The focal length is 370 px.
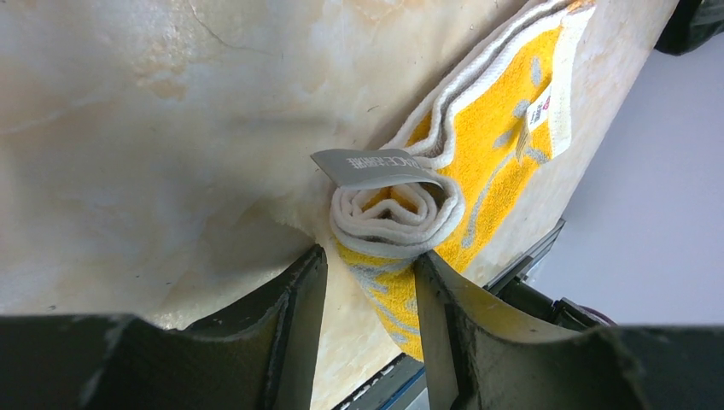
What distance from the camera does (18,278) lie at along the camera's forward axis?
0.08 m

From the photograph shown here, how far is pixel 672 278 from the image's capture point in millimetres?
660

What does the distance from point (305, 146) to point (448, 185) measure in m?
0.05

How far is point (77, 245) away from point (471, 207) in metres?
0.17

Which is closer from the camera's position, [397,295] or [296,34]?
[296,34]

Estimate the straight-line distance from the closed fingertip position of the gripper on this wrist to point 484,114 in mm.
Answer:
82

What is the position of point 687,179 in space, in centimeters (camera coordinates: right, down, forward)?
(54.5, -4.3, 62.2)

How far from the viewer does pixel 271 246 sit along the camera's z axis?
0.422 feet

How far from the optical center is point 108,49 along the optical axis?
0.07 m

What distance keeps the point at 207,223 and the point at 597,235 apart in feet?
2.63

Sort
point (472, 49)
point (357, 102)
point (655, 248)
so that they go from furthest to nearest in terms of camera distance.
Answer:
point (655, 248)
point (472, 49)
point (357, 102)

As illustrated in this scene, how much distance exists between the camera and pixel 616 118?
2.197 feet

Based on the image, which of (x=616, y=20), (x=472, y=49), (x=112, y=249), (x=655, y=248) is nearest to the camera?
(x=112, y=249)

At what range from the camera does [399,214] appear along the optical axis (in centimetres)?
13.4

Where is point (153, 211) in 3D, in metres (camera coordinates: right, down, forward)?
(-0.053, 0.002, 0.090)

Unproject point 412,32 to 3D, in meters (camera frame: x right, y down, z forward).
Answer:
(0.016, -0.061, 0.130)

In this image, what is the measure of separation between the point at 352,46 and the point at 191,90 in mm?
51

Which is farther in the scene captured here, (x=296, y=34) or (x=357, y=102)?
(x=357, y=102)

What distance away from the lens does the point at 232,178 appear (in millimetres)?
103

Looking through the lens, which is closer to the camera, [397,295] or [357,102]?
[357,102]

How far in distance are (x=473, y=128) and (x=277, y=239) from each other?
0.10 meters

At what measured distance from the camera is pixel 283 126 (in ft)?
0.35

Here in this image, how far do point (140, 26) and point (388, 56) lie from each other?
0.08 meters

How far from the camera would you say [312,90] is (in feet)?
0.36

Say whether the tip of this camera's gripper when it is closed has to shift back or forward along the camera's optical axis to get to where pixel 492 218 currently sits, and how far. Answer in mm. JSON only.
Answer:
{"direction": "forward", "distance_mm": 83}

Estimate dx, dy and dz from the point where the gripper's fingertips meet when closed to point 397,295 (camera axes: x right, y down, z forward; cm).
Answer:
(1.3, 1.9, 1.0)

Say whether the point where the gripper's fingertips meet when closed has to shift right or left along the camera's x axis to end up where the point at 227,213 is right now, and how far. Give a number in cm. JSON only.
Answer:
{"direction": "left", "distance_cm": 4.1}
